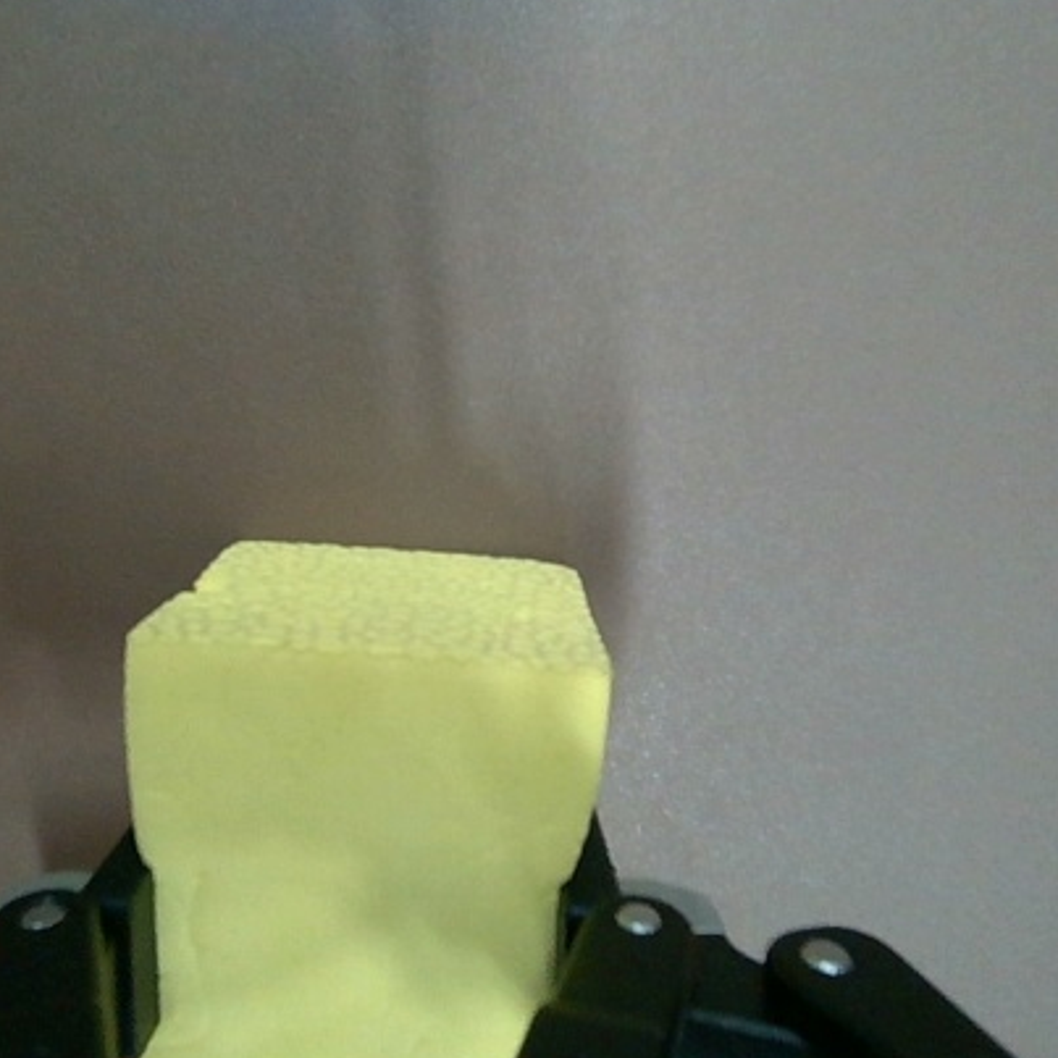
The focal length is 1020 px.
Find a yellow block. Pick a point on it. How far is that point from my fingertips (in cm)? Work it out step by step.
Where the fingertips would meet: pixel (374, 860), depth: about 16.4 cm
Yellow block: pixel (368, 725), depth: about 11.8 cm
Forward = object depth - fingertip depth = 11.8 - 16.4 = -4.6 cm
Right of the fingertips: about 0.2 cm
Down from the fingertips: about -3.3 cm
Straight-line distance = sqrt(forward^2 + right^2 + down^2) = sqrt((-4.6)^2 + 0.2^2 + (-3.3)^2) = 5.7 cm
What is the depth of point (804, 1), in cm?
16.3
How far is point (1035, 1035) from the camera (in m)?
0.191
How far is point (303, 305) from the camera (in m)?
0.170
